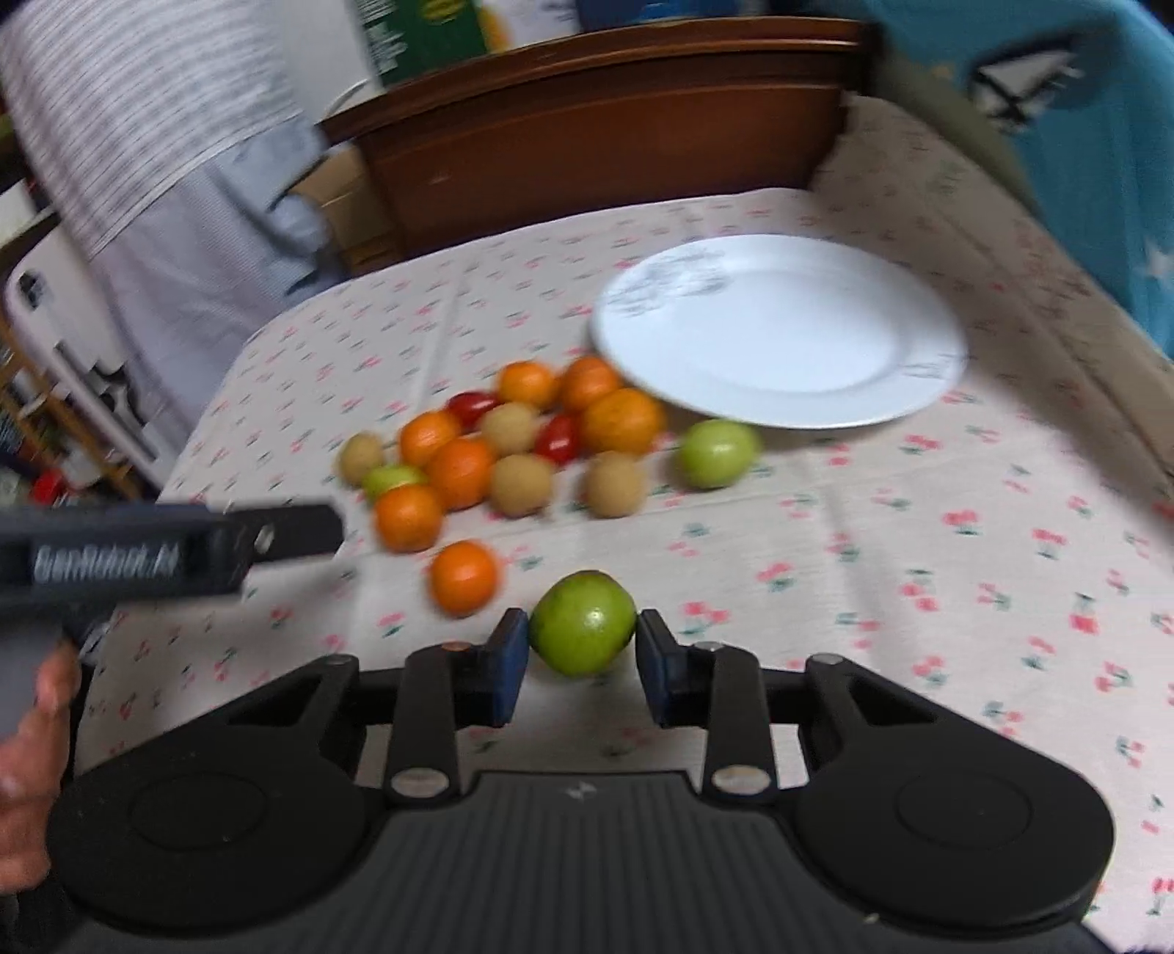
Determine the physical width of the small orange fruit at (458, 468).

3.0 centimetres

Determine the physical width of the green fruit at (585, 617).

2.8 centimetres

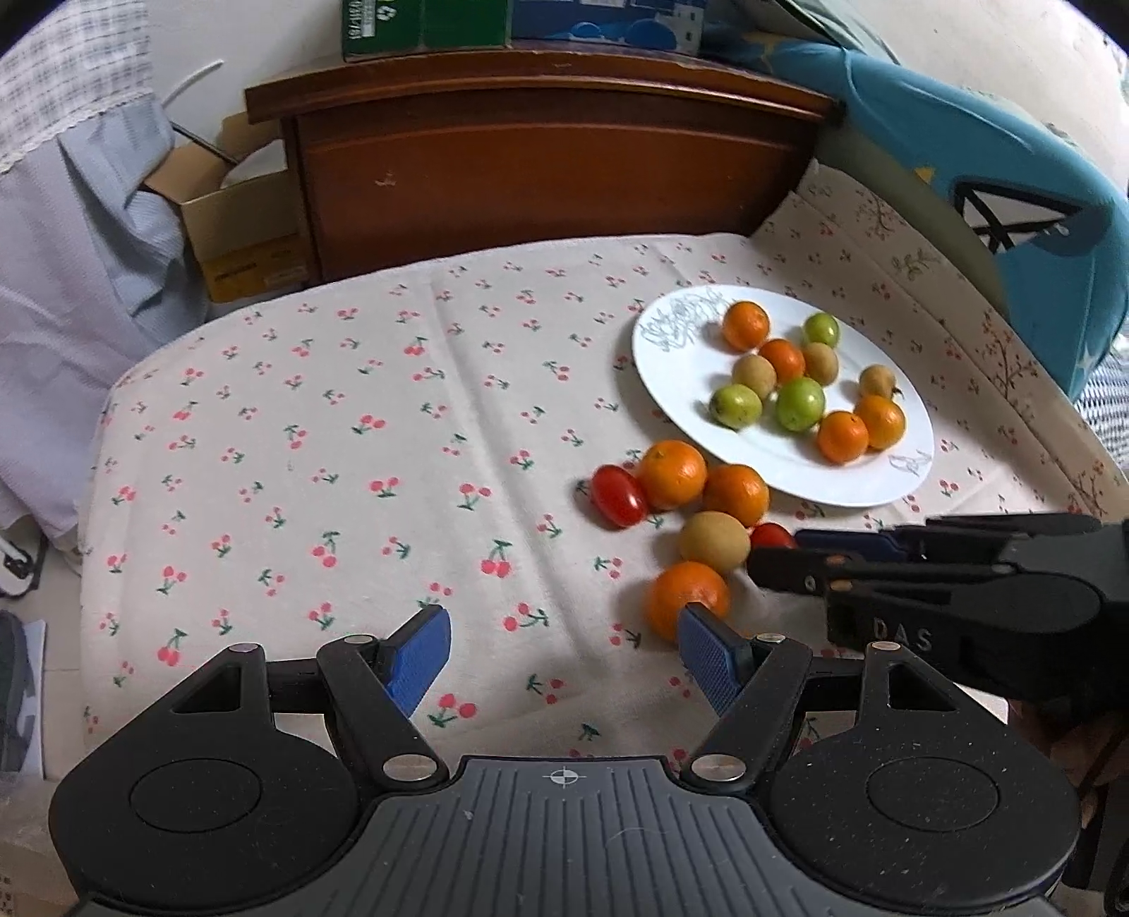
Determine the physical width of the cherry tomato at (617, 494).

2.1 centimetres

